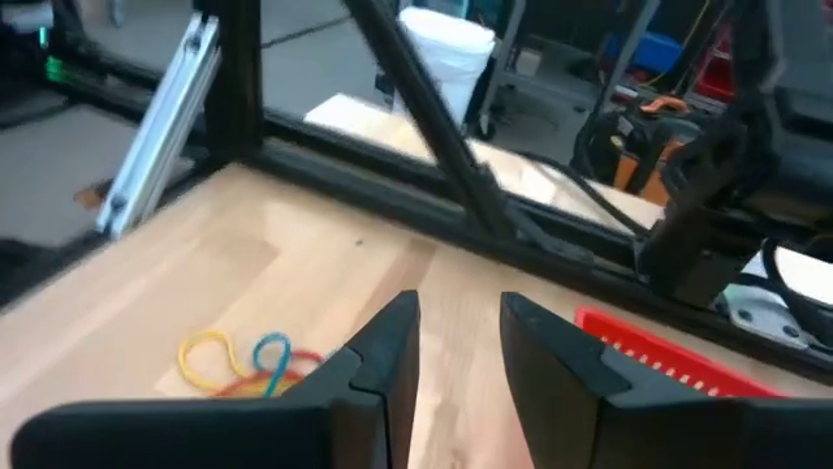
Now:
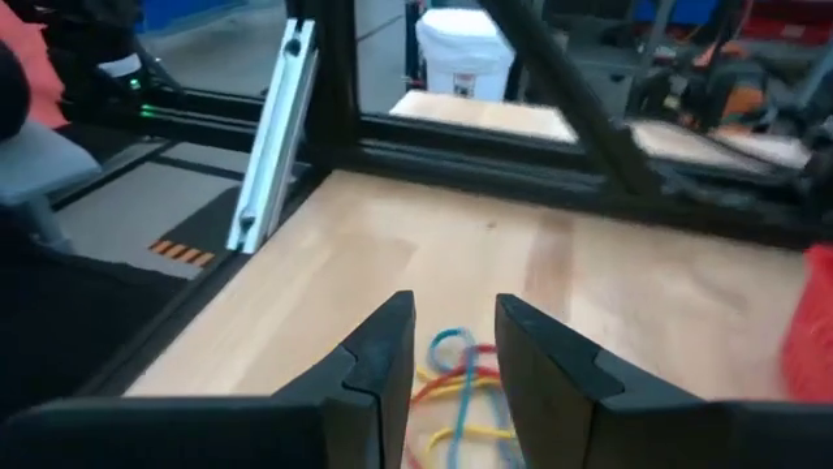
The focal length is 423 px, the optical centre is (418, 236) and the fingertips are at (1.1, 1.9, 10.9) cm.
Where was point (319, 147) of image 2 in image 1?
[219, 139]
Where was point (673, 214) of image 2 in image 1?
[520, 254]
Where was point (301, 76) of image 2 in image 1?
[198, 71]
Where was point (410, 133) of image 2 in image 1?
[312, 139]
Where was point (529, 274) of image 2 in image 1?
[375, 293]
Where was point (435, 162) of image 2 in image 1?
[323, 172]
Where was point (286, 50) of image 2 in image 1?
[187, 43]
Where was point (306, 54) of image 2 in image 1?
[207, 50]
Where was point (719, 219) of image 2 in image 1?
[555, 265]
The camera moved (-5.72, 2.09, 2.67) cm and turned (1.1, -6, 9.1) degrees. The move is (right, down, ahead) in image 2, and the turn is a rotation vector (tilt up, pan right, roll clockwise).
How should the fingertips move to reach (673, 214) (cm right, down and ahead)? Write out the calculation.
Same point in image 1: (520, 254)
Lens distortion: small
Corrected for the turn = (520, 254) rotated by (-1.1, 6, -9.1) degrees = (570, 242)
Parallax in x = 570 − 673 = -103 px
Pixels from centre = 570 − 418 = 152 px
Depth = (focal length × move right − pixels from centre × move ahead) / parallax = (423 × (-5.72) − 152 × 2.67) / (-103) = (-2419.56 − 405.84) / (-103) = -2825.4 / (-103) = 27.4 cm
Right of the camera ≈ 16.7 cm
Down from the camera ≈ -1.5 cm
From the fingertips = (right, down, depth) − fingertips = (16.7, -1.5, 27.4) − (1.1, 1.9, 10.9) = (15.6, -3.4, 16.5) cm
Between the fingers? no
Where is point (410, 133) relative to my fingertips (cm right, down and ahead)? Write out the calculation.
Same point in image 1: (312, 139)
Lens distortion: small
Corrected for the turn = (312, 139) rotated by (-1.1, 6, -9.1) degrees = (345, 164)
Parallax in x = 345 − 410 = -65 px
Pixels from centre = 345 − 418 = -73 px
Depth = (focal length × move right − pixels from centre × move ahead) / parallax = (423 × (-5.72) − (-73) × 2.67) / (-65) = (-2419.56 − (-194.91)) / (-65) = -2224.65 / (-65) = 34.2 cm
Right of the camera = (x − centre x) × depth / focal length = (410 − 418) × 34.2 / 423 = -0.6 cm
Down from the camera = (y − centre y) × depth / focal length = (133 − 236) × 34.2 / 423 = -8.3 cm
From the fingertips = (right, down, depth) − fingertips = (-0.6, -8.3, 34.2) − (1.1, 1.9, 10.9) = (-1.7, -10.2, 23.3) cm
Between the fingers? no
